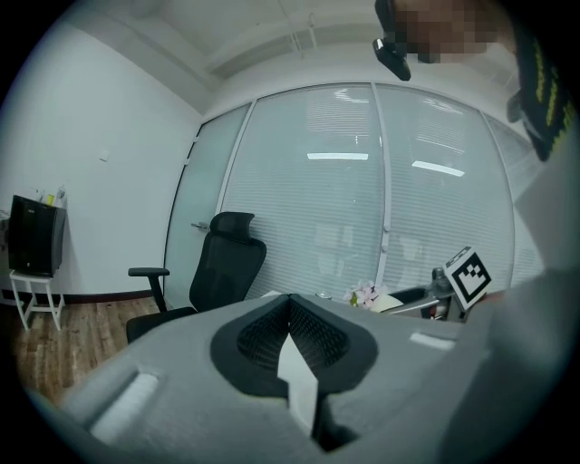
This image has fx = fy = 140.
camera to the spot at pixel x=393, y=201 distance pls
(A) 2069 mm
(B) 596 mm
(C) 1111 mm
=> B
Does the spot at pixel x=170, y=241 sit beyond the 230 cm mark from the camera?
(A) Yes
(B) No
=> B
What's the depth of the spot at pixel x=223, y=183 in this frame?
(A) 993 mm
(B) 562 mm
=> A
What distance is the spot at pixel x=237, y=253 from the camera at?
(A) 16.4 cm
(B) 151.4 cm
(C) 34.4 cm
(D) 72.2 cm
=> D
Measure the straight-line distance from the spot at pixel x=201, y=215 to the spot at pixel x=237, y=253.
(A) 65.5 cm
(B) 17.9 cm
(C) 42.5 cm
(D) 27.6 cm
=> A
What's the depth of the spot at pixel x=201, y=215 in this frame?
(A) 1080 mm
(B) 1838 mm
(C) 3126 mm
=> A
